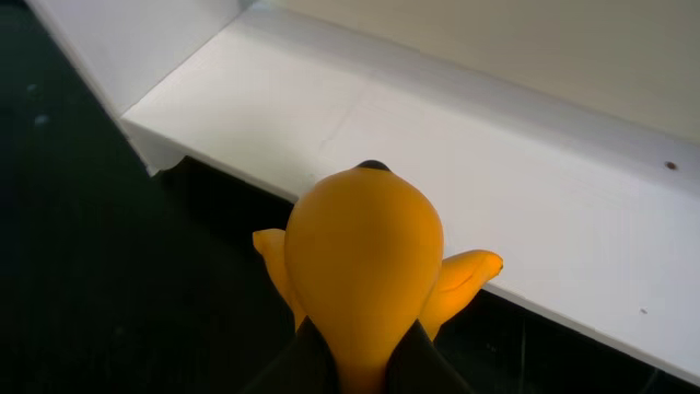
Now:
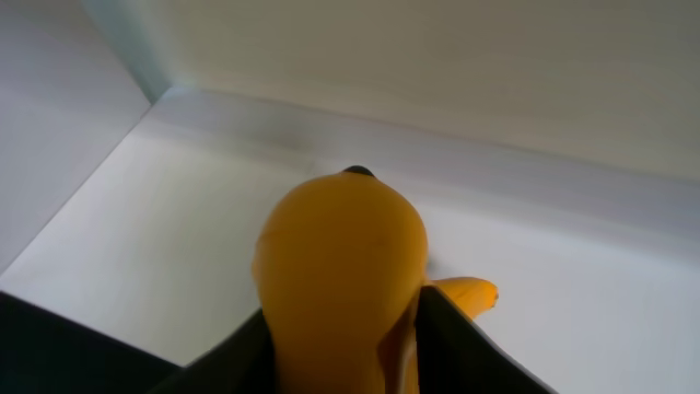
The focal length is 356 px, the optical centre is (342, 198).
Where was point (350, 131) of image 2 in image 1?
[408, 60]
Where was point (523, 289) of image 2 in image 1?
[523, 177]
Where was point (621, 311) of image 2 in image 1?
[588, 199]
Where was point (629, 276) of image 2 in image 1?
[598, 181]
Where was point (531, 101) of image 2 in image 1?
[552, 51]
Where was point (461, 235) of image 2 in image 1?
[484, 139]
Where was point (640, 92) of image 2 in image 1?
[631, 52]
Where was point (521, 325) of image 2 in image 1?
[518, 197]
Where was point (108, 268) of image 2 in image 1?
[217, 120]
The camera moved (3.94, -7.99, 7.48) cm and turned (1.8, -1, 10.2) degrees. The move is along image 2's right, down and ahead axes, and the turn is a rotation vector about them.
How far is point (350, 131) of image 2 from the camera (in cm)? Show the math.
In image 1: (408, 60)
Lens distortion: small
Without the rotation = (408, 60) rotated by (-1.8, 1, -10.2) degrees = (389, 62)
Shift in y = 62 - 131 = -69 px
Pixels from centre = 62 - 198 = -136 px
Depth = (focal length * move down - pixels from centre * move ahead) / shift = (356 * (-7.99) - (-136) * 7.48) / (-69) = (-2844.44 - (-1017.28)) / (-69) = -1827.16 / (-69) = 26.5 cm
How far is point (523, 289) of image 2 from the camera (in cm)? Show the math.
In image 1: (523, 177)
Lens distortion: small
Without the rotation = (523, 177) rotated by (-1.8, 1, -10.2) degrees = (525, 156)
Shift in y = 156 - 289 = -133 px
Pixels from centre = 156 - 198 = -42 px
Depth = (focal length * move down - pixels from centre * move ahead) / shift = (356 * (-7.99) - (-42) * 7.48) / (-133) = (-2844.44 - (-314.16)) / (-133) = -2530.28 / (-133) = 19.0 cm
